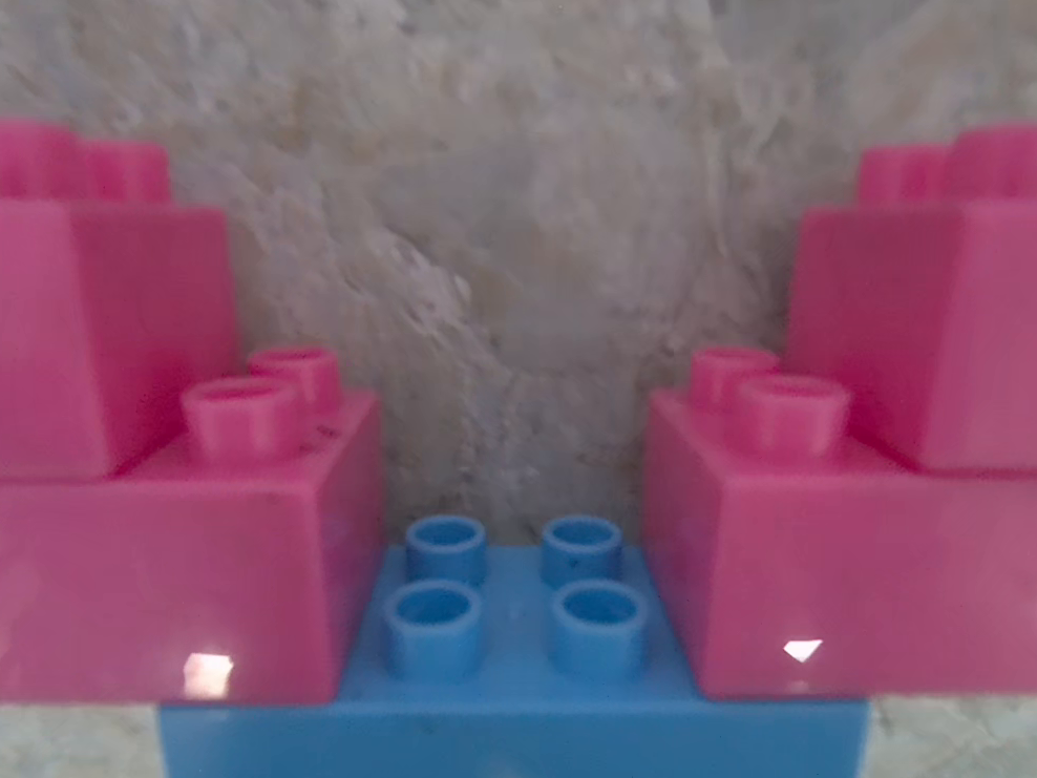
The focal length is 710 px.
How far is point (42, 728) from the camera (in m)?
0.106
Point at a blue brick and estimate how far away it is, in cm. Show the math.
Location: (527, 776)
Edge pixels: (160, 717), (866, 717)
Apparent size = 866 - 160 = 706 px
Physical size ≈ 6.2 cm
Distance from the camera = focal length · physical size / apparent size = 710 · 6.2 / 706 = 6.2 cm
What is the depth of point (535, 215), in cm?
8.7
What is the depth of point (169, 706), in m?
0.062
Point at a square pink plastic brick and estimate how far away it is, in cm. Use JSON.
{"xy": [164, 583], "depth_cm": 5.9}
